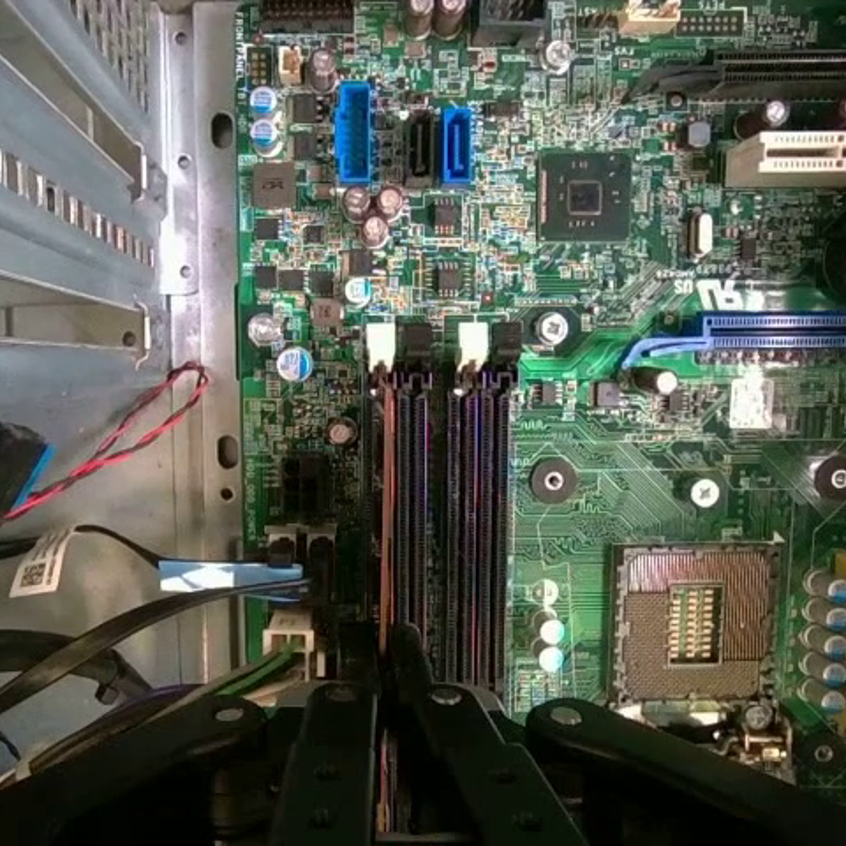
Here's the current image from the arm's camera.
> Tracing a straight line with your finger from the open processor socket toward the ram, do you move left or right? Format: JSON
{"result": "left"}
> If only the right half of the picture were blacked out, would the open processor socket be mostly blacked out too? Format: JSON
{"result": "yes"}
